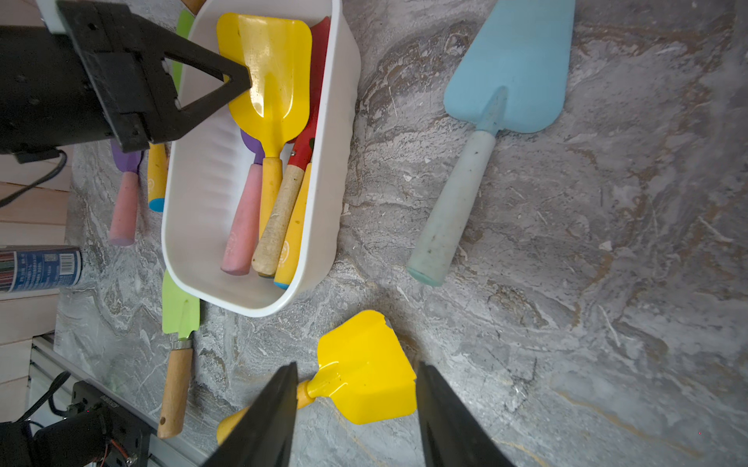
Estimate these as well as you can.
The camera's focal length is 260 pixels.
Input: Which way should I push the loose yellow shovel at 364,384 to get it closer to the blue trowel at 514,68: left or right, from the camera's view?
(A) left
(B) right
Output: B
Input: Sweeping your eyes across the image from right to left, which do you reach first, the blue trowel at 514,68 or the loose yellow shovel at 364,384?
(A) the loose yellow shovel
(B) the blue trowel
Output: B
